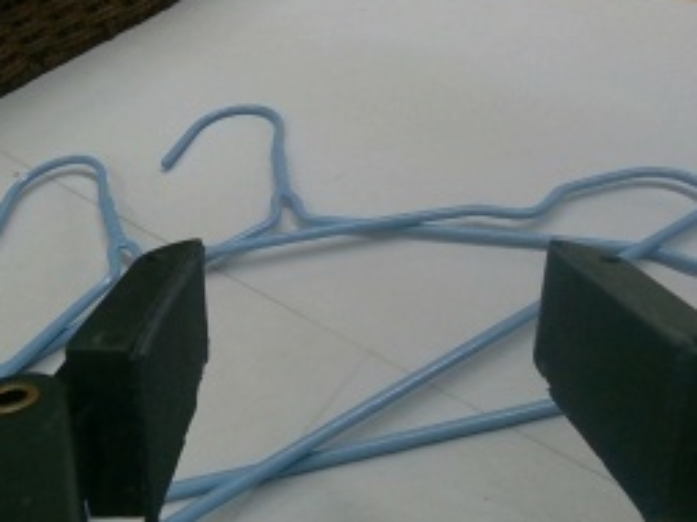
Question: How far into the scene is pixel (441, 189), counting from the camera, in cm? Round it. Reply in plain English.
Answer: The picture puts pixel (441, 189) at a depth of 25 centimeters.

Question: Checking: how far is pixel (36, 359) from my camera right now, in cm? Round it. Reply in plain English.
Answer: The scene depth at pixel (36, 359) is 20 centimeters.

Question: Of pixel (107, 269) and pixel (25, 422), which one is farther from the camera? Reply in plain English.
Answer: Of pixel (25, 422) and pixel (107, 269), the more remote from the camera is pixel (107, 269).

